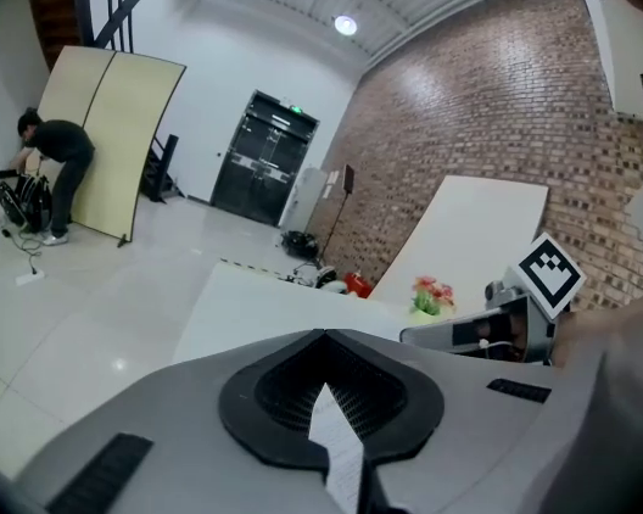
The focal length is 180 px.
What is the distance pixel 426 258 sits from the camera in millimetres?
1300

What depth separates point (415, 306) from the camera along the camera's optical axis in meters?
0.588

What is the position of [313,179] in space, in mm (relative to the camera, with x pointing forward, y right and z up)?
(4101, -188, 1824)

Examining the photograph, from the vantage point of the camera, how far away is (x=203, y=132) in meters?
3.495

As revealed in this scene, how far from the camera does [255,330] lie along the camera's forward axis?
32.2cm

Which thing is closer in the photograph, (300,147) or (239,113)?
(239,113)

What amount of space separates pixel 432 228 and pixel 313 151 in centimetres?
445.5

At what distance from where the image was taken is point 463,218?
45.65 inches

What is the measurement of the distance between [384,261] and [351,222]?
3.291 feet

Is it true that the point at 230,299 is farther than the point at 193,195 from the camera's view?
No

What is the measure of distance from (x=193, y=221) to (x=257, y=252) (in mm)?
1380

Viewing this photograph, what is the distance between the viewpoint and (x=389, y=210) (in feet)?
6.897

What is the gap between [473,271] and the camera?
979 millimetres

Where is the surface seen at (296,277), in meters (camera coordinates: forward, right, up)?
(2.505, -0.340, -0.277)

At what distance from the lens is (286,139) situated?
4.361 meters

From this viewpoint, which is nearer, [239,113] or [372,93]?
[372,93]

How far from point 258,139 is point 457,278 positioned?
201.83 inches

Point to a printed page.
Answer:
(339, 452)
